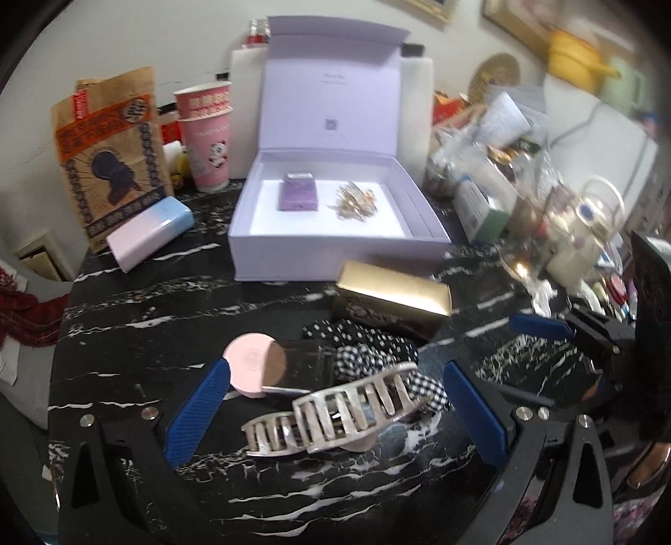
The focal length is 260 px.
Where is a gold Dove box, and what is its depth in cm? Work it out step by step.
Location: (404, 305)
Edge pixels: (336, 286), (445, 318)
Size in the image = √((445 - 336)² + (318 - 286)²) = 114 px
Real size ≈ 9.7 cm
Depth = focal length × real size / size in the image = 260 × 9.7 / 114 = 22.1 cm
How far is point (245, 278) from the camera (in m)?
0.261
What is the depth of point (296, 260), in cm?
25.1
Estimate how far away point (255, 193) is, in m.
0.341
